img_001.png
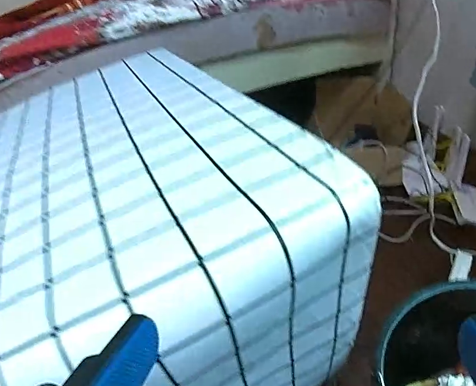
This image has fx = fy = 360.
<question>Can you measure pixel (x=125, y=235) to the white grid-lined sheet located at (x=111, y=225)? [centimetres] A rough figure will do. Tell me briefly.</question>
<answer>It comes to 2cm.</answer>
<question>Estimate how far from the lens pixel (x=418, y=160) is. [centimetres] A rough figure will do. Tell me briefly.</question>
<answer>91cm.</answer>
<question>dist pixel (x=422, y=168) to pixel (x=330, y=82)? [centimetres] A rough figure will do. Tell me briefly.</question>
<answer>It's about 37cm.</answer>
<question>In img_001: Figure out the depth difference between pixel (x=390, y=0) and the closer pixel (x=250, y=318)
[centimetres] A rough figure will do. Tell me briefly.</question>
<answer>Pixel (x=390, y=0) is 66cm farther back.</answer>
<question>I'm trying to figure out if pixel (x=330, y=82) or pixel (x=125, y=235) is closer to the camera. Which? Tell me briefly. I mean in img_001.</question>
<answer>Pixel (x=125, y=235).</answer>
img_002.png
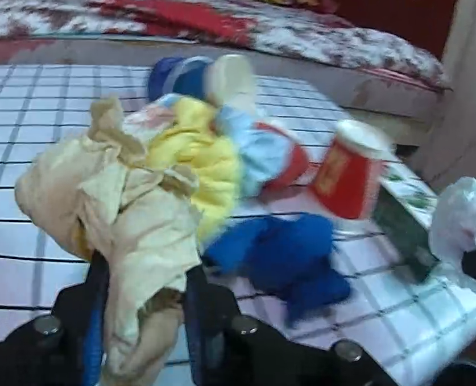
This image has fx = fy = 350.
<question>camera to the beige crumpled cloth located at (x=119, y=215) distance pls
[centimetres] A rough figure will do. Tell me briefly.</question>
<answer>11cm.</answer>
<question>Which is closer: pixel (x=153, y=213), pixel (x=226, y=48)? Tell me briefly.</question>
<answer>Pixel (x=153, y=213) is closer.</answer>
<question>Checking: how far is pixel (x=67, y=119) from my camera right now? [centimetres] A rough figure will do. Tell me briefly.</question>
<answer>Roughly 34cm.</answer>
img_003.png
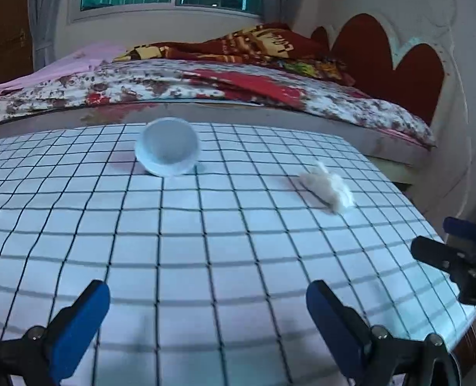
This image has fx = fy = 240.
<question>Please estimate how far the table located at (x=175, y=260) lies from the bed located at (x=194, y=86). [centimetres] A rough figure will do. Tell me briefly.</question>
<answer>45cm</answer>
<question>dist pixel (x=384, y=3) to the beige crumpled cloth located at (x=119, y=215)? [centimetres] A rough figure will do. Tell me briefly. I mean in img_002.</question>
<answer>The distance is about 146cm.</answer>
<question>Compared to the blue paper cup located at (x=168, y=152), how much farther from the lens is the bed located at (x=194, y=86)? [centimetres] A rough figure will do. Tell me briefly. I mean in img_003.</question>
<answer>The bed located at (x=194, y=86) is farther by 21cm.</answer>
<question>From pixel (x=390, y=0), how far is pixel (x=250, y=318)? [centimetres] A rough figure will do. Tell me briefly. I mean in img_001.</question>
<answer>Around 101cm, point to point.</answer>
